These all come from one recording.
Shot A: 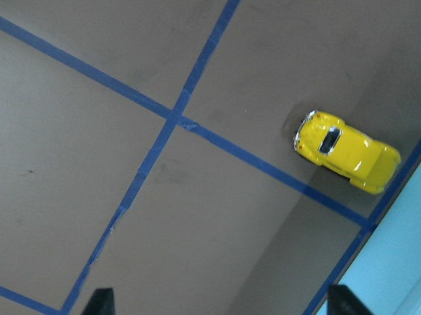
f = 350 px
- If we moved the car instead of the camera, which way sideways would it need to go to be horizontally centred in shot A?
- left
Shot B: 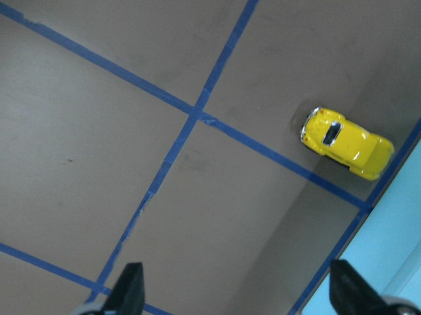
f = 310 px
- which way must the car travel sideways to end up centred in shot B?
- left
